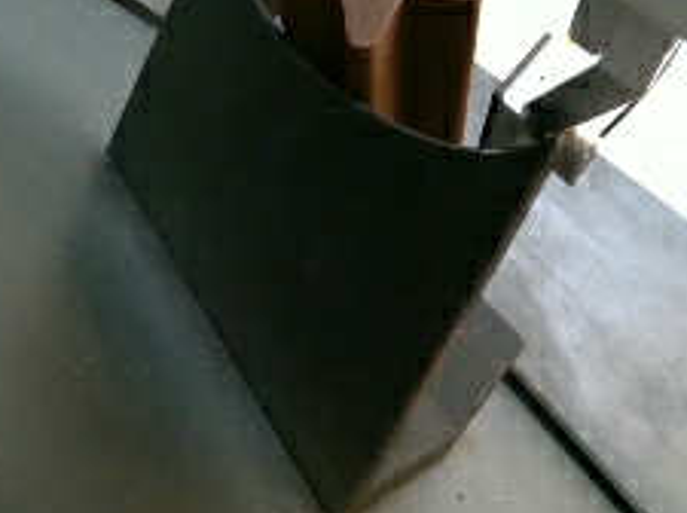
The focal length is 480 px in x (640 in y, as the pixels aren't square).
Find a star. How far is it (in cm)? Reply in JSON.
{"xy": [383, 13], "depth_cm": 11.6}
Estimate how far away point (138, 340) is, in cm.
10.2
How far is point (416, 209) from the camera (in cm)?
10.2
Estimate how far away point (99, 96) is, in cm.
19.3
